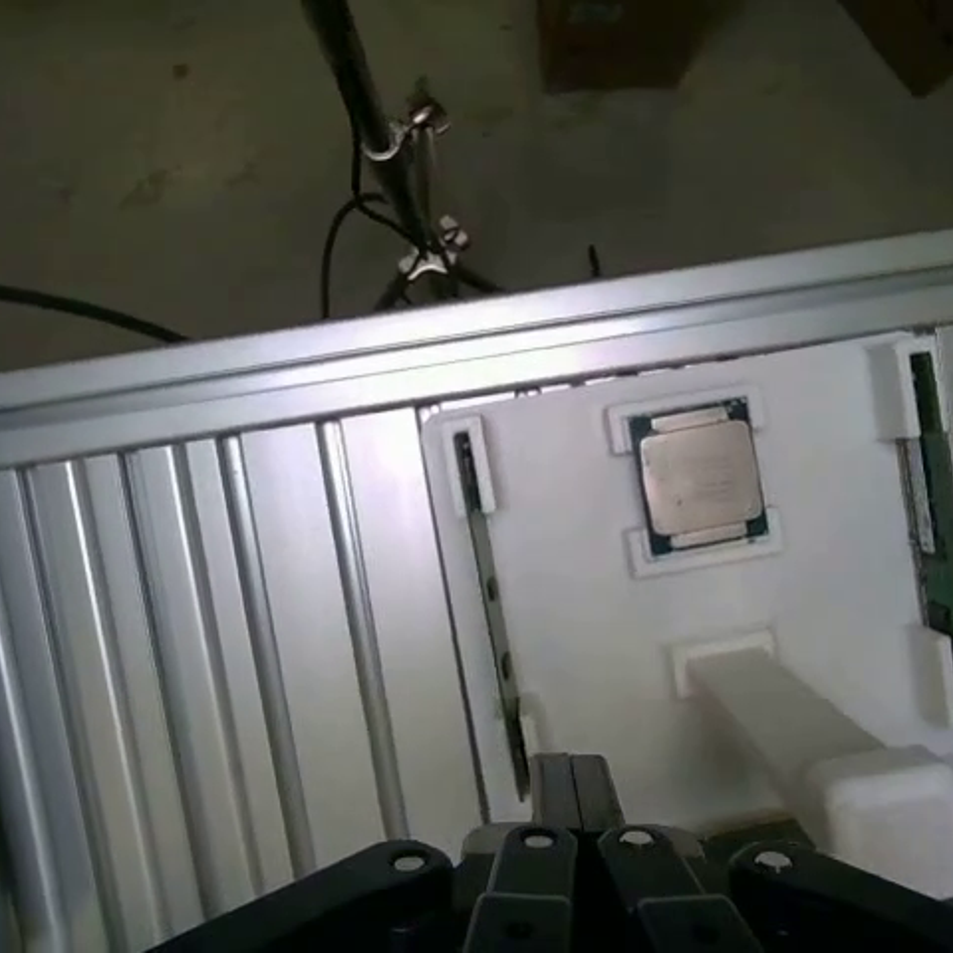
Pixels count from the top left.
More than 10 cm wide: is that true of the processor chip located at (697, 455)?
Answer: no
